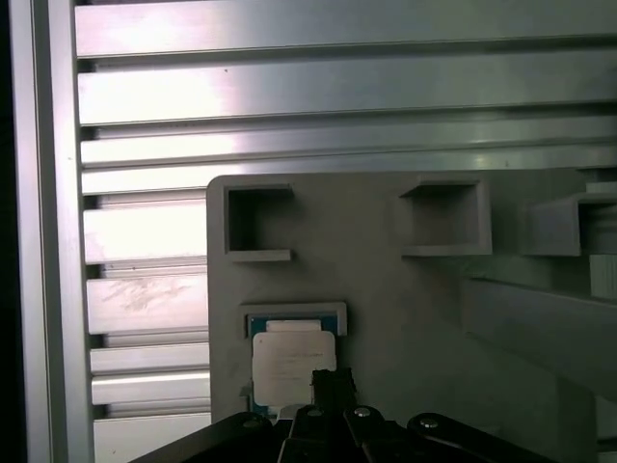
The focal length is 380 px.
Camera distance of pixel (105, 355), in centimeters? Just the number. 21.7
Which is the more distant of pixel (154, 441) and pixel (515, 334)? pixel (154, 441)
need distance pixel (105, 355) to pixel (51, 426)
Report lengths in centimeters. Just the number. 4.9
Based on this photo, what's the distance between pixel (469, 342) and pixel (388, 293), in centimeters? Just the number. 5.4
